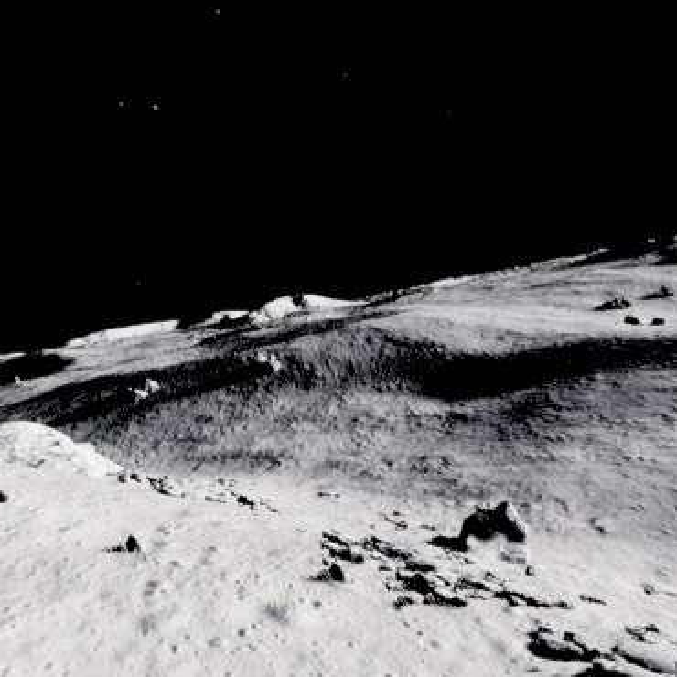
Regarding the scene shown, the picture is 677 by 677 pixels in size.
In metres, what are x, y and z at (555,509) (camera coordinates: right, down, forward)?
(12.83, 9.75, 36.32)

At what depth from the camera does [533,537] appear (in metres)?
32.5

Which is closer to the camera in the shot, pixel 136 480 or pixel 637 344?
pixel 136 480

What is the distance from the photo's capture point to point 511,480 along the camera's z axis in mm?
43684

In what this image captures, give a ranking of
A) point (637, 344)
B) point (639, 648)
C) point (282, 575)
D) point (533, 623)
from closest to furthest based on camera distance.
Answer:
point (639, 648)
point (533, 623)
point (282, 575)
point (637, 344)

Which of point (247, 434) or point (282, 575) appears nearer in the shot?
point (282, 575)

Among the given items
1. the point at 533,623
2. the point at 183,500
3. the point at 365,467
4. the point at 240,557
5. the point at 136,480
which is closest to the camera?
the point at 533,623

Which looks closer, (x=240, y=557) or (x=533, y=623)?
(x=533, y=623)

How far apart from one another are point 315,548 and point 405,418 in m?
53.9

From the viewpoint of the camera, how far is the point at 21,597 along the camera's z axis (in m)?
16.6

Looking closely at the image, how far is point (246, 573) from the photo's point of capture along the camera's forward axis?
775 inches

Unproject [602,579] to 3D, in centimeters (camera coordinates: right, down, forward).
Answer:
(1088, 959, 2571)

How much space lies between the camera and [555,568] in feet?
89.3

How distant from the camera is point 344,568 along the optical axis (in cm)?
2124

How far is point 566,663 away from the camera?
15147 millimetres

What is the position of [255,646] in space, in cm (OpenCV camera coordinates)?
(-188, 691, 1489)

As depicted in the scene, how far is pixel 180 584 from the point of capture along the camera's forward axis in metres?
18.1

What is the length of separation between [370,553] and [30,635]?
11.9 m

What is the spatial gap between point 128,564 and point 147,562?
1.88ft

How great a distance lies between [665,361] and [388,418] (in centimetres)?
3378

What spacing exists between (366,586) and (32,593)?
9.36 m

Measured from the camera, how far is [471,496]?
4158cm

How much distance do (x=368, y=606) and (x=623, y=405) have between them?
48.1 metres
